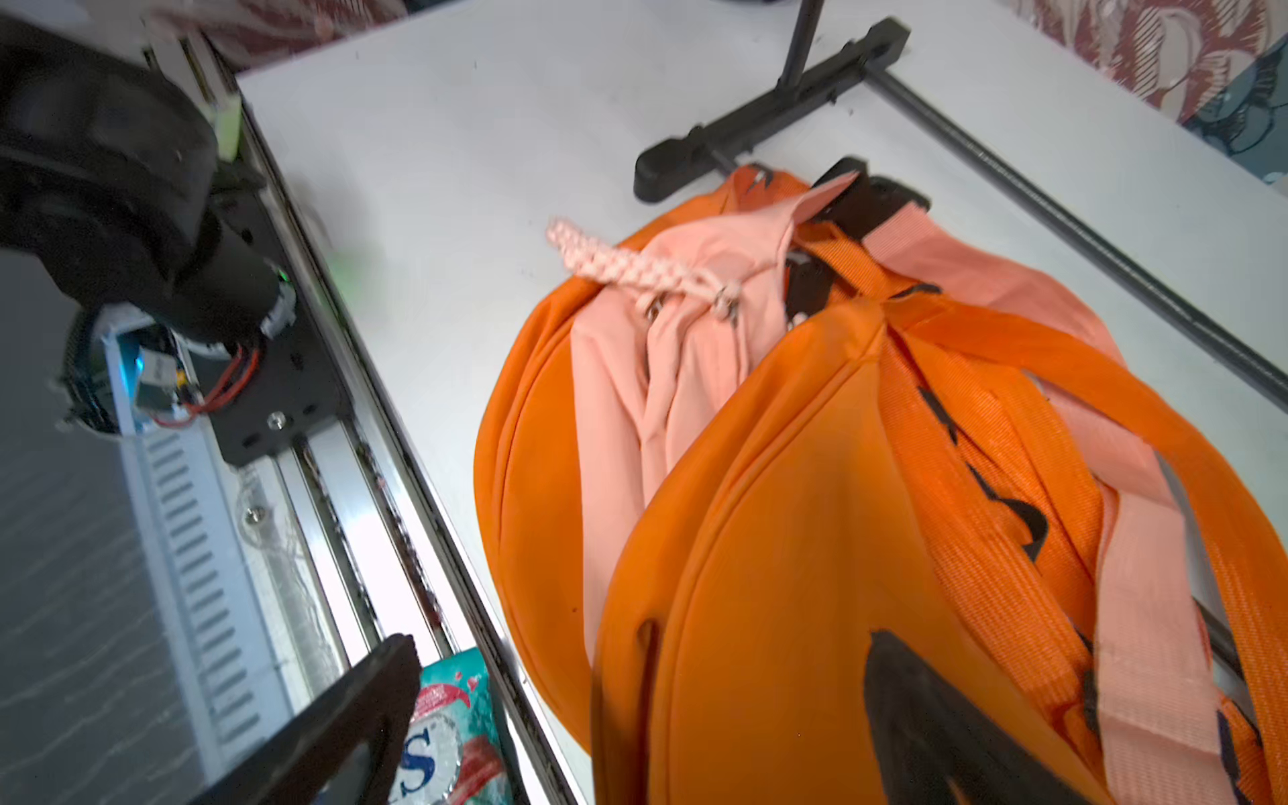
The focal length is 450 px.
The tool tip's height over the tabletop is 7 inches.
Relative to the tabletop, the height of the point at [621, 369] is 4 inches.
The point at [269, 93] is 0 inches above the tabletop.
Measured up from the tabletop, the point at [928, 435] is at 2 inches.
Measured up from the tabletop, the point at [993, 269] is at 2 inches.
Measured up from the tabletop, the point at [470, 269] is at 0 inches.
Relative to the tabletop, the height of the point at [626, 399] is 4 inches.
